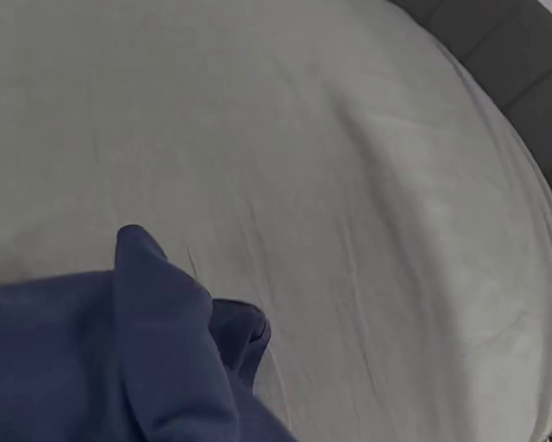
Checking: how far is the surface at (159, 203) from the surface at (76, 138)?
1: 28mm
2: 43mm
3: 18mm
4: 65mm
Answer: 4
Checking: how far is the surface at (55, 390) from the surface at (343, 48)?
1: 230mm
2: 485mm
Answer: 2
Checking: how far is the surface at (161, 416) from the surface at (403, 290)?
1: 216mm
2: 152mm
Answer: 1
